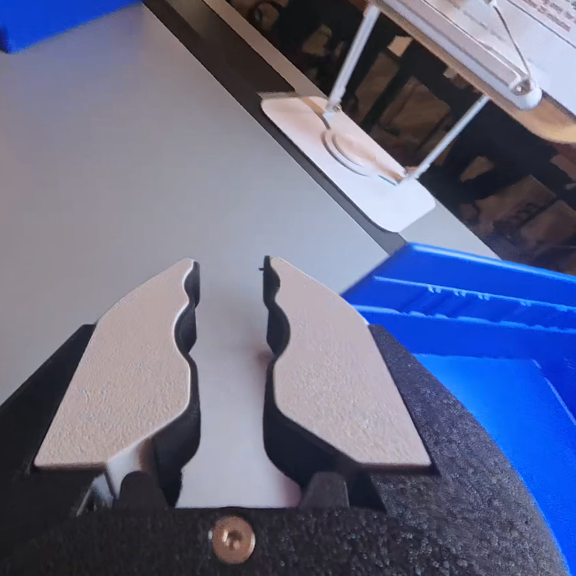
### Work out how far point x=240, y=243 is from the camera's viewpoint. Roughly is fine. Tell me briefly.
Point x=240, y=243 sits 29cm from the camera.

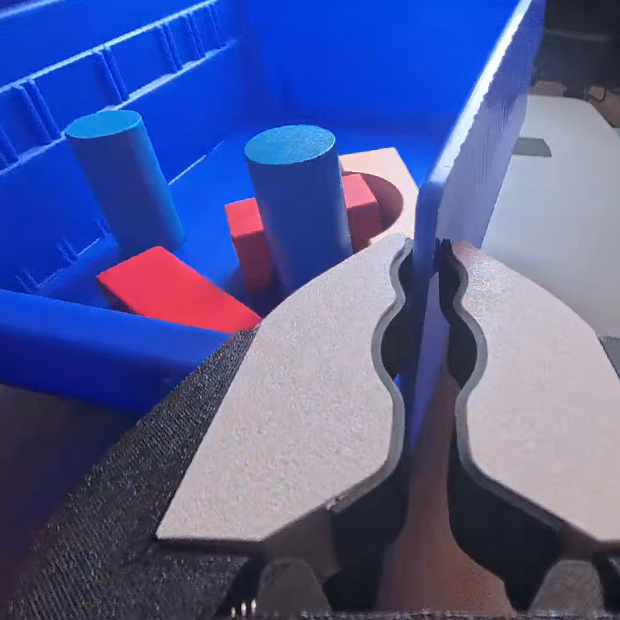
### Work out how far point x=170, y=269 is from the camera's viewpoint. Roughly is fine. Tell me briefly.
Point x=170, y=269 sits 24cm from the camera.

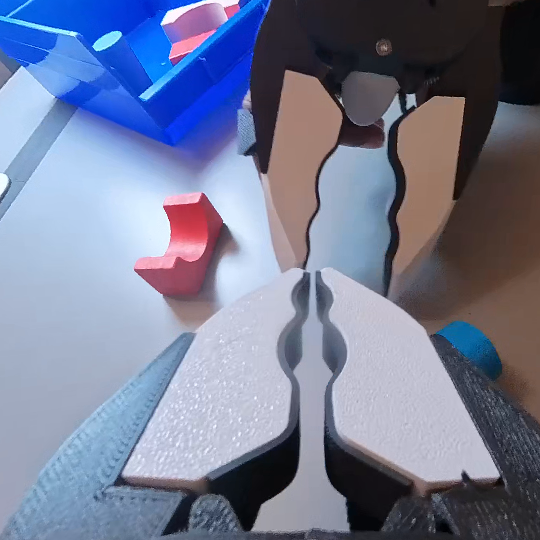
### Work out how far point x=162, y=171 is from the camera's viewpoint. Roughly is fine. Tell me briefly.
Point x=162, y=171 sits 35cm from the camera.

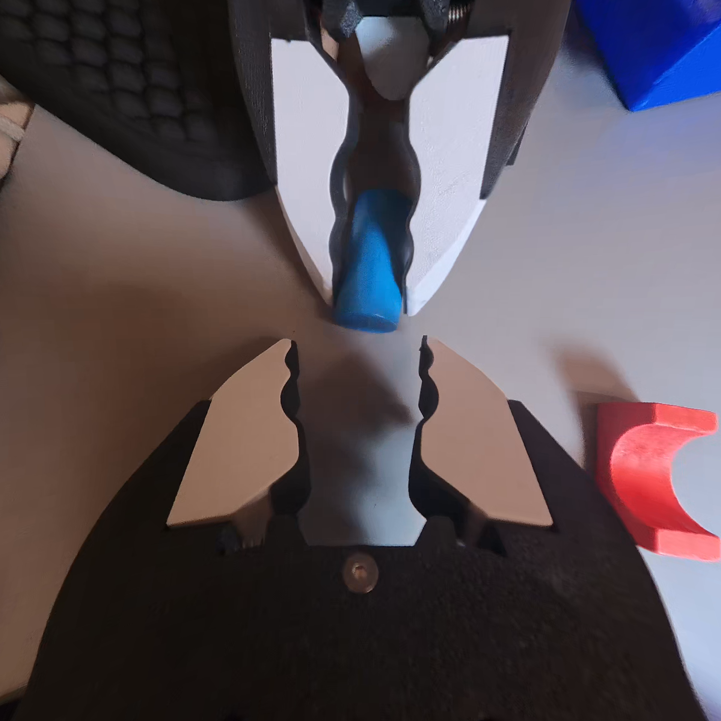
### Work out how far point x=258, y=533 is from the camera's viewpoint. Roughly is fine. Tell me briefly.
Point x=258, y=533 sits 7cm from the camera.

